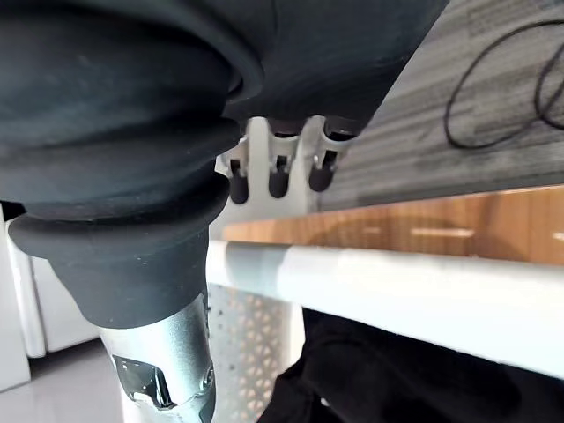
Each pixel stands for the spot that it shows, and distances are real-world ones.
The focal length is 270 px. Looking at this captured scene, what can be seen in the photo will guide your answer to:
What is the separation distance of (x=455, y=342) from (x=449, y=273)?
20mm

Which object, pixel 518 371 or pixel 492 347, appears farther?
pixel 518 371

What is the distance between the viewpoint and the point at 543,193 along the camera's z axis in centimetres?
10.7

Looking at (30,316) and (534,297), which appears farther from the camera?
(30,316)

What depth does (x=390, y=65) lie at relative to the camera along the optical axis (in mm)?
65

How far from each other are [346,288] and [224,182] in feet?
0.178

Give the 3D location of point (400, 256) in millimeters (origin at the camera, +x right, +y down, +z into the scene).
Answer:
(39, 11, 83)

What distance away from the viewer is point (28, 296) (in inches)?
10.89

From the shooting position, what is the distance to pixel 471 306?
0.071 m

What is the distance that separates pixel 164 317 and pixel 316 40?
0.075m

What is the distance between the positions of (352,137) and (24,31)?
11.5cm

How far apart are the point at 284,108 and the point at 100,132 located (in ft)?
0.160

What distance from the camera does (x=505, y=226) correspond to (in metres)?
0.114

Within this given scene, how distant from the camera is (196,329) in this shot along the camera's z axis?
8.0 cm

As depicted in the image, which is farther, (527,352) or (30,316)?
(30,316)

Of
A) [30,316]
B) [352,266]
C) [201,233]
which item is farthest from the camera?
[30,316]

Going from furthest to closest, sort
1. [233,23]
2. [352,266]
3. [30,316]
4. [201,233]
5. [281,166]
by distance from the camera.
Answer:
[30,316], [281,166], [352,266], [201,233], [233,23]

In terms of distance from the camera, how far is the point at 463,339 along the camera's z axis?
73 millimetres

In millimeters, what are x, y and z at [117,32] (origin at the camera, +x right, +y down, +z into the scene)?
(-18, -22, 30)

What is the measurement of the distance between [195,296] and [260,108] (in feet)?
0.184

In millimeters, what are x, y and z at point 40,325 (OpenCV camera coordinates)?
(-251, 110, 282)

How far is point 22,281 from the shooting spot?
274 mm

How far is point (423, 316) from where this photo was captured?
0.078 meters
